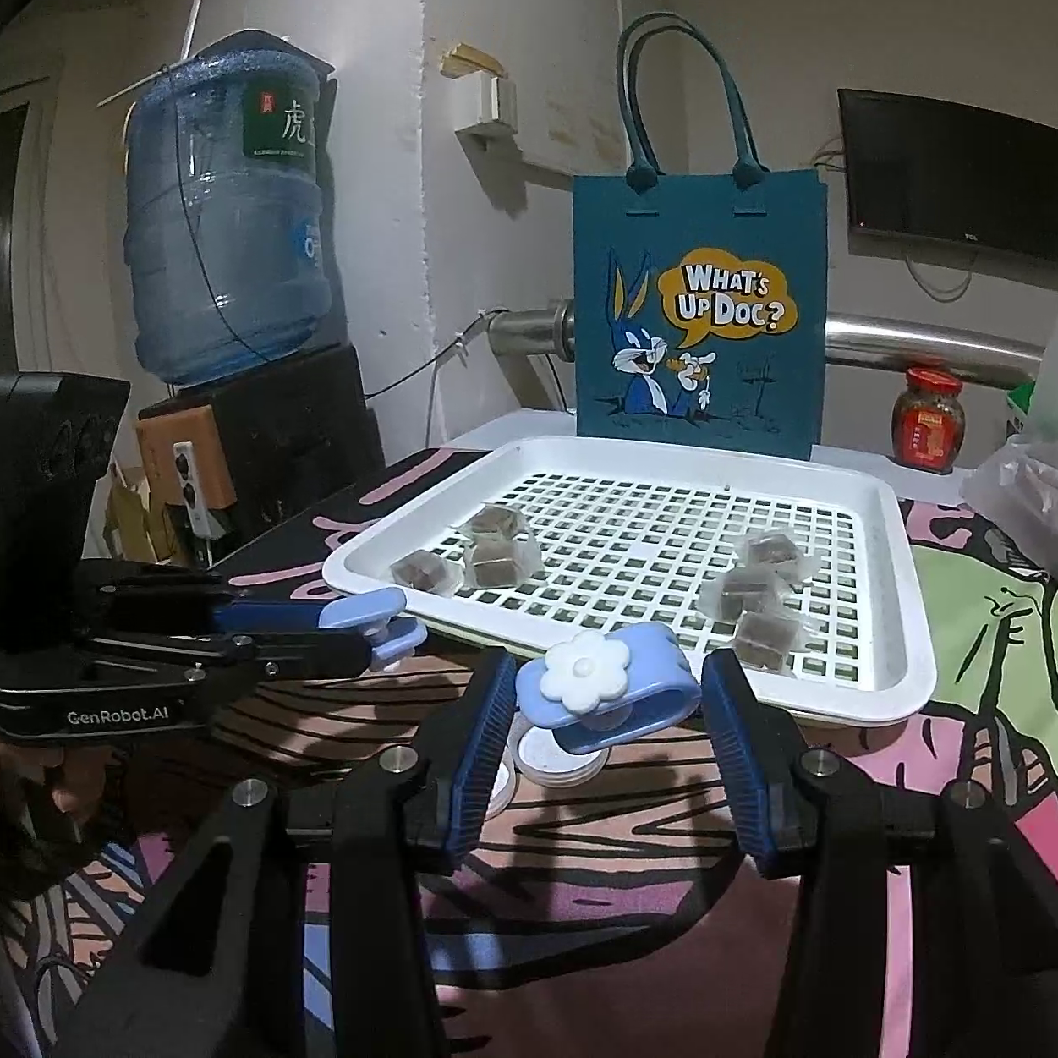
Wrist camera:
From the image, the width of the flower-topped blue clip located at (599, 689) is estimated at 4.0 cm.
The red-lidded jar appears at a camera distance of 44.3 cm.
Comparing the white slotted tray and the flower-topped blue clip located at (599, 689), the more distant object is the white slotted tray.
